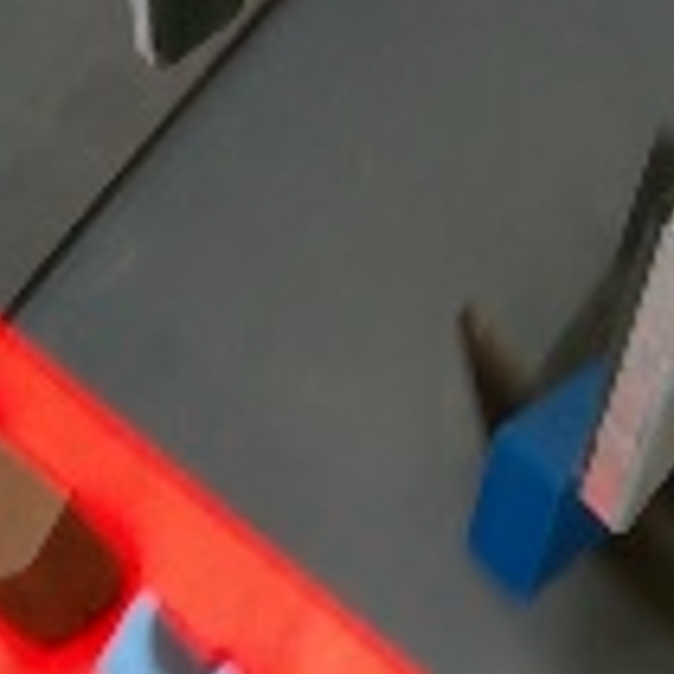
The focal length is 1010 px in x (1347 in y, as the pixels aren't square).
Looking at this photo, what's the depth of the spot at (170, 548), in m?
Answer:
Roughly 0.344 m.
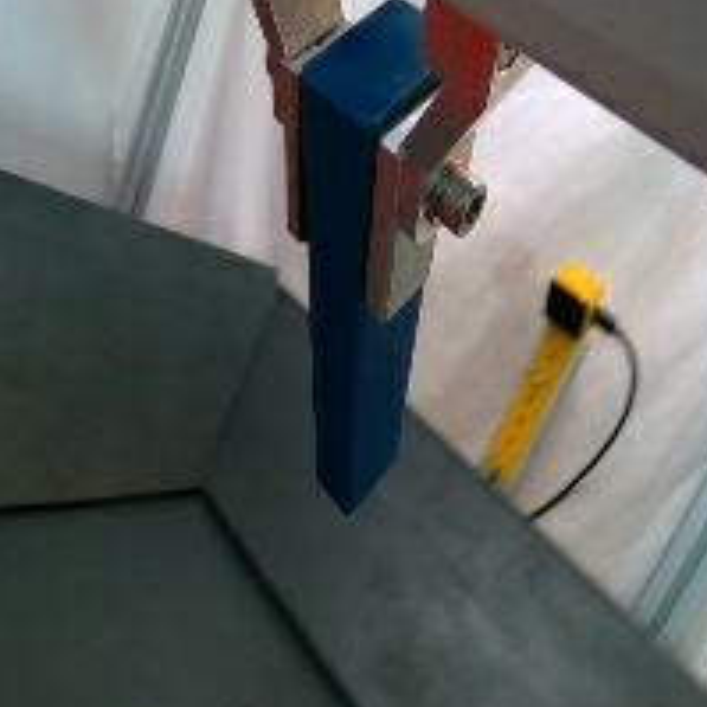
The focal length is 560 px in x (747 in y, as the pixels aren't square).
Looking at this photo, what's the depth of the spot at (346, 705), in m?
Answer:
Roughly 0.457 m.
